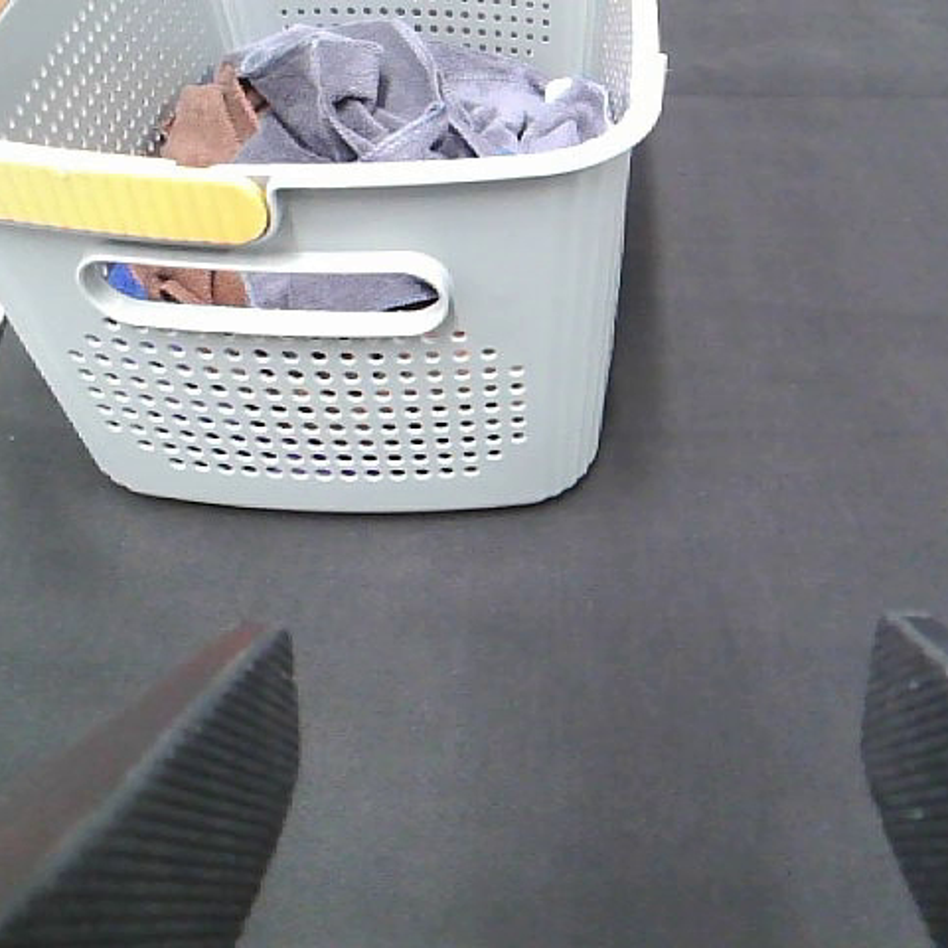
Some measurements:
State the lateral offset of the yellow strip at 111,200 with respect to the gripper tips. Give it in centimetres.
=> 13.4 centimetres left
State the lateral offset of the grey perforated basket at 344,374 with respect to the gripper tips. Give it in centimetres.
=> 8.2 centimetres left
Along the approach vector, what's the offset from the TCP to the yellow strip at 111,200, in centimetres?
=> Around 19.4 centimetres
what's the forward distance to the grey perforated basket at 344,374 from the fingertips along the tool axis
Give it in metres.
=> Around 0.241 metres
